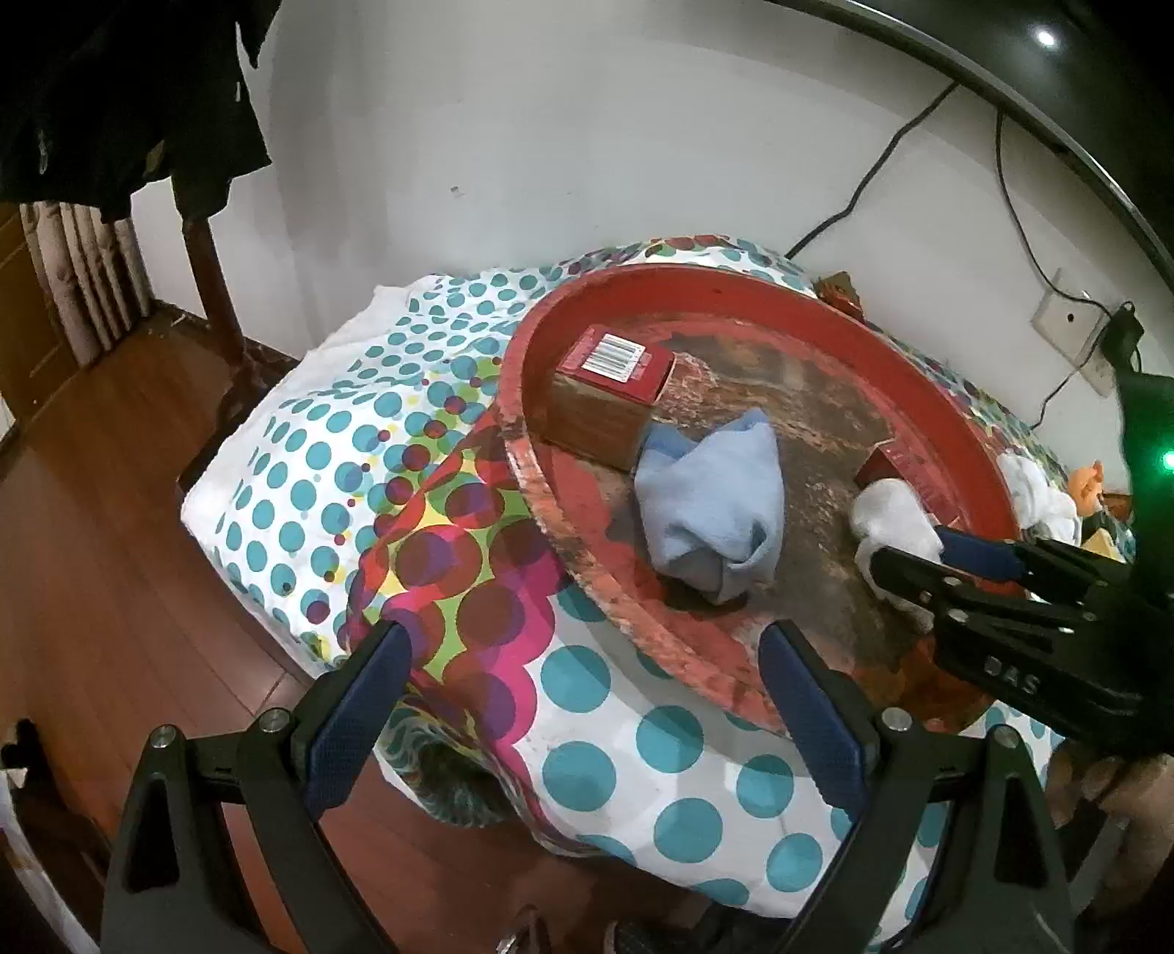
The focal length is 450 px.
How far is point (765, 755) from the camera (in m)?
0.137
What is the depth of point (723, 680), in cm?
11.5
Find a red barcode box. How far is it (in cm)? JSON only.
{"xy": [605, 385], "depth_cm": 17.7}
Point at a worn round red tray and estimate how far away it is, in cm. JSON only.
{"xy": [833, 389], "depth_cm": 29.1}
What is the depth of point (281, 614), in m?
0.282
